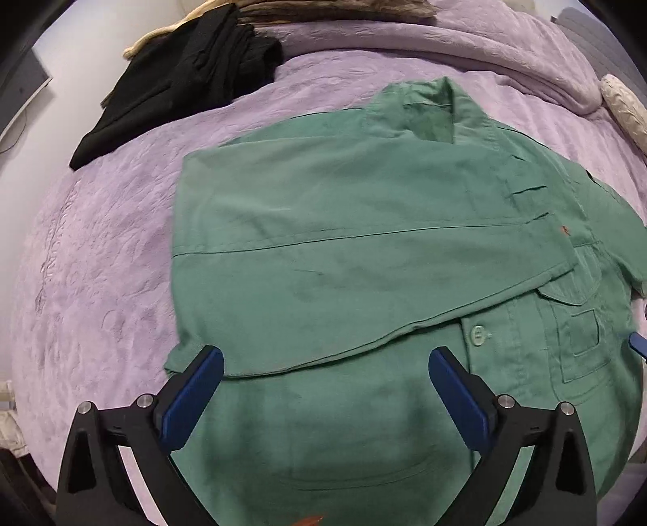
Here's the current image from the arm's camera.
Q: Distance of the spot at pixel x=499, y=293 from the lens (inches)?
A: 6.4 in
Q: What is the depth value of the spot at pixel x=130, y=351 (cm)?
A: 16.6 cm
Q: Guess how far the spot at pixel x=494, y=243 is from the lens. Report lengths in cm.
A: 17.7 cm
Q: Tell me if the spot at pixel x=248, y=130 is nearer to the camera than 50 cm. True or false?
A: True
